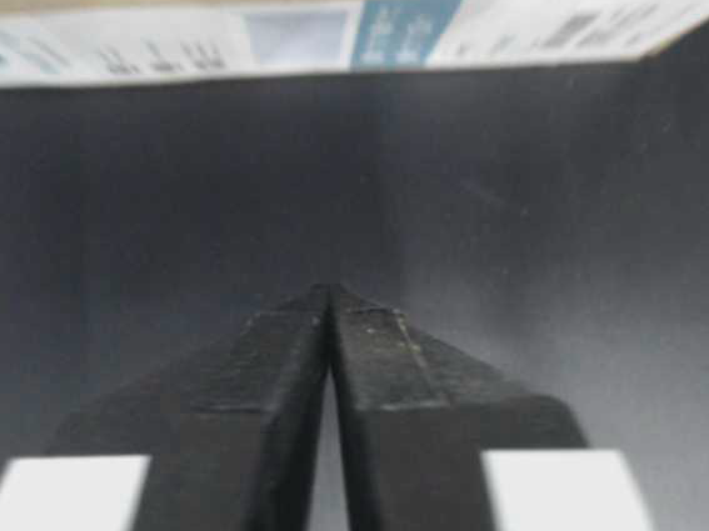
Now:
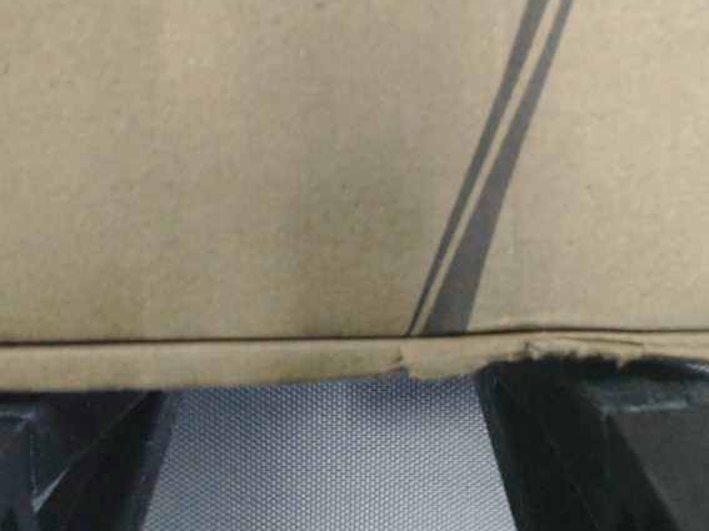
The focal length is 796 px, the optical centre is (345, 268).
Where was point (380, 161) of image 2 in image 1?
out of view
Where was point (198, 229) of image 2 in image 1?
out of view
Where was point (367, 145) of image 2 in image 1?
out of view
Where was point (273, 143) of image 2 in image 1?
out of view
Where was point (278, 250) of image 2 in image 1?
out of view
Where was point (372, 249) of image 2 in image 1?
out of view
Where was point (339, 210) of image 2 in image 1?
out of view
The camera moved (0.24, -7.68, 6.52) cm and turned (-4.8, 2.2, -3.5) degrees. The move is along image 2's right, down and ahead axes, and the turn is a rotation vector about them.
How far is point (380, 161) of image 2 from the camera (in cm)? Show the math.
Same point in image 1: out of view, so can't triangulate
Estimated depth ~ 9.6 cm
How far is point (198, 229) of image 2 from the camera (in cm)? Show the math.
Same point in image 1: out of view, so can't triangulate
Estimated depth ~ 9.6 cm
